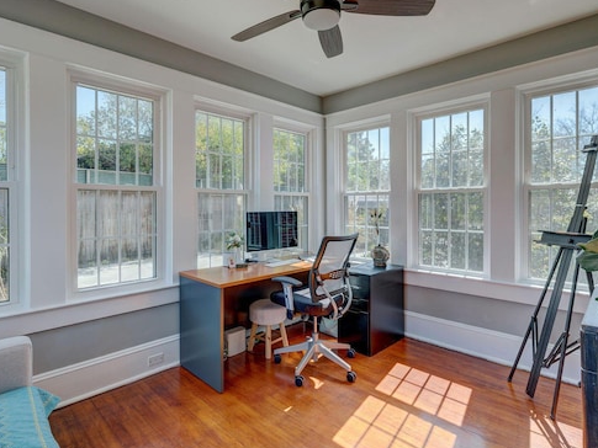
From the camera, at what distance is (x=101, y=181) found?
8.25 ft

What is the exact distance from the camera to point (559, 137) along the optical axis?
2.61 metres

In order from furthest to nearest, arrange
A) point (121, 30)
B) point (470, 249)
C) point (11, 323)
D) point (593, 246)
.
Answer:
point (470, 249), point (121, 30), point (11, 323), point (593, 246)

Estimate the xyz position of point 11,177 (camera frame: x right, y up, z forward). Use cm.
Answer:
(-186, 30, 214)

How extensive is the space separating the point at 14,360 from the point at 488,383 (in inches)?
117

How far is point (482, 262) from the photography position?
2.99 meters

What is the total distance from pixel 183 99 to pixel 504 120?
2.72 meters

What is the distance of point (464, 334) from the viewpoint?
304 cm

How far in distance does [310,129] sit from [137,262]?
8.14 feet

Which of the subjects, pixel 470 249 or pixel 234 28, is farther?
pixel 470 249

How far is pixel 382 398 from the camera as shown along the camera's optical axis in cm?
235

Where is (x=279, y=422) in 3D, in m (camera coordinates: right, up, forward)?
(-0.12, -1.24, 2.09)

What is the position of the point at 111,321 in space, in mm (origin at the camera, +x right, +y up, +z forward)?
(-1405, -731, 2502)

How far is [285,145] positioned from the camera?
3.88 m

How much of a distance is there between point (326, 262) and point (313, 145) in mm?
1977

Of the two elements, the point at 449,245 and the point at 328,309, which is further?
the point at 449,245

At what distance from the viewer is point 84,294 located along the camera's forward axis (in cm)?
242

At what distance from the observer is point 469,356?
298cm

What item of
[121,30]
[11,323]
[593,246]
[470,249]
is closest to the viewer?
[593,246]

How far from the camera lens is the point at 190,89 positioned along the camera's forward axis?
2851 millimetres

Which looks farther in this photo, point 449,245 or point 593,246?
point 449,245

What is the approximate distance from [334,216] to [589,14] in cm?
277

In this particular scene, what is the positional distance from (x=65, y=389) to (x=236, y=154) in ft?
7.68
